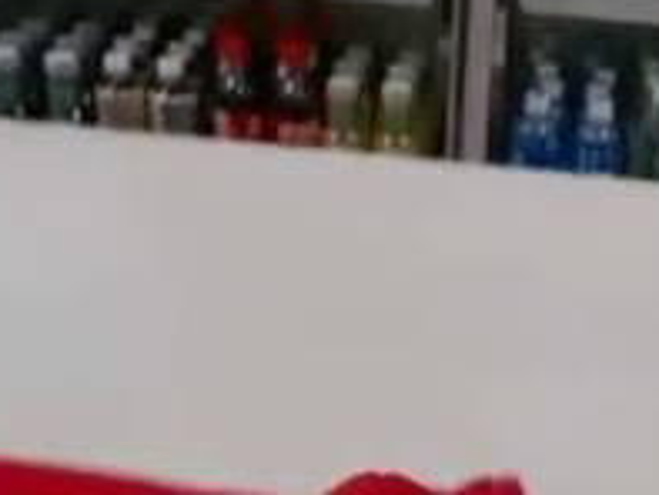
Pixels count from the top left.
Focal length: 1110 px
the spot at <195, 85>/the spot at <105, 366> farther from lens ... The spot at <195, 85>
the spot at <165, 122>/the spot at <560, 486> farther from lens ... The spot at <165, 122>
the spot at <406, 359>/the spot at <550, 102> farther from lens ... The spot at <550, 102>
the spot at <108, 436> → the spot at <550, 102> length ... 1.146 metres
estimated depth of the spot at <108, 436> ... 0.412 metres
straight-line distance the spot at <560, 486> to the spot at <165, 122> ... 1.210 metres
